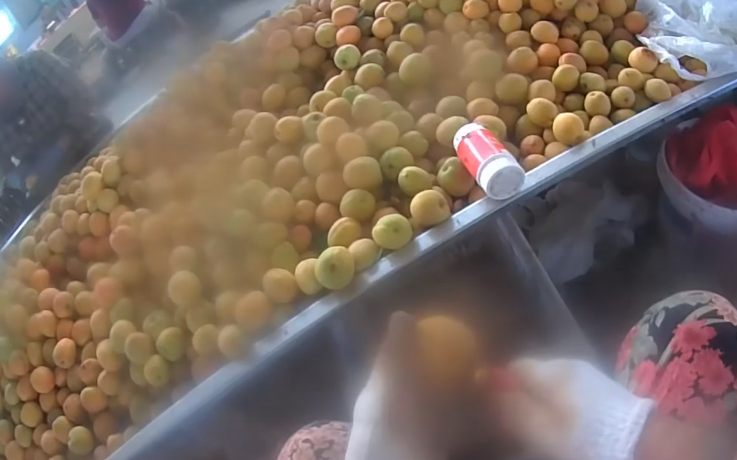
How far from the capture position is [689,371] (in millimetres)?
318

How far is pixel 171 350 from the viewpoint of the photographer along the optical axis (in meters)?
0.588

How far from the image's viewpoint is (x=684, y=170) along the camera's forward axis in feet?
2.473

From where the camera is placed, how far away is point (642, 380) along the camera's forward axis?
357mm

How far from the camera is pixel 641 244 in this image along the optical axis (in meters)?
0.881

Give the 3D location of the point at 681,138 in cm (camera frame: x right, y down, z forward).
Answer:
(59.6, -21.4, 75.3)

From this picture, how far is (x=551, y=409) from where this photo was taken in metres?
0.251

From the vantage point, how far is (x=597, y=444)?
22.3cm

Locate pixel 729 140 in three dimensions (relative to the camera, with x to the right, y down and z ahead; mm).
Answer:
(626, -200, 640)

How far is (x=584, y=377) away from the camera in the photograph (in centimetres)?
26.1

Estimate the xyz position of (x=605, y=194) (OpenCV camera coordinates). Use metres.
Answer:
(0.493, -0.090, 0.888)

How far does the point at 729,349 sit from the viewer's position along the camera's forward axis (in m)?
0.304
